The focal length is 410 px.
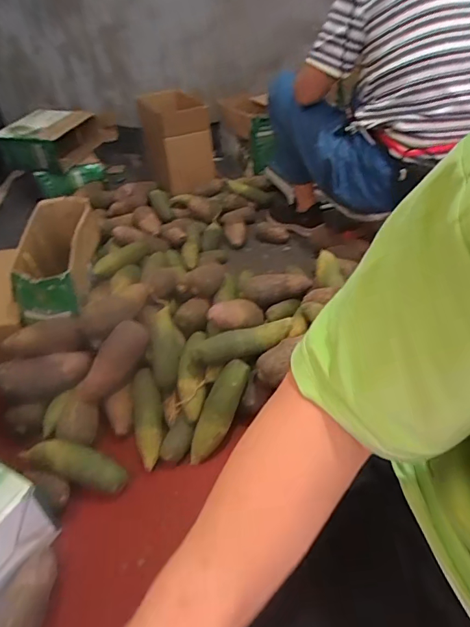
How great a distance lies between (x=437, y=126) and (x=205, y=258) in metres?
0.690

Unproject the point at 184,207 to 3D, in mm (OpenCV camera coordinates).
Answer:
(-188, -392, 1518)

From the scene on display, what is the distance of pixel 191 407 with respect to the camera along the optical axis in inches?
30.94

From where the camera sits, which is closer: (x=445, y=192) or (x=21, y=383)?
(x=445, y=192)

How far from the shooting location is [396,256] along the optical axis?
0.696ft

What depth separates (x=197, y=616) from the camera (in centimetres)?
17.7

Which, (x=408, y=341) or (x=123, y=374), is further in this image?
(x=123, y=374)

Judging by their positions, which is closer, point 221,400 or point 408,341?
point 408,341

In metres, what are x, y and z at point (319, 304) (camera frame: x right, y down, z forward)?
(0.179, -0.018, 0.867)

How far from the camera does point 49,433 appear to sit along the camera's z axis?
2.654ft

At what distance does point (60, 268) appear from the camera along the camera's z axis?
119.1 cm

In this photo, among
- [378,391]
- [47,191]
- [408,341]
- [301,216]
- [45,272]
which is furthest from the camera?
[47,191]

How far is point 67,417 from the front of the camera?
81.5 cm

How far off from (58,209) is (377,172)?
84.2 centimetres

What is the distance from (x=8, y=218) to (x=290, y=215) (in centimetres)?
108.0

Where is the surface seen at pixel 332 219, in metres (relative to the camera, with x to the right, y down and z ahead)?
(0.367, -0.357, 1.553)

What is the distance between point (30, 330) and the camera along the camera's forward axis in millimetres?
826

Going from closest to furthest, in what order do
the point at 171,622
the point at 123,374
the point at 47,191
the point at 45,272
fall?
the point at 171,622
the point at 123,374
the point at 45,272
the point at 47,191

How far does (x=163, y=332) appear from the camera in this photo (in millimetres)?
904

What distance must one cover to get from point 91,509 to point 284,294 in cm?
60.4

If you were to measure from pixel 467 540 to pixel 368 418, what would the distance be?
5.15 inches

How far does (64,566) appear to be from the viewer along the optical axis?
68.4cm

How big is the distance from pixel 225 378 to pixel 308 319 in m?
0.226
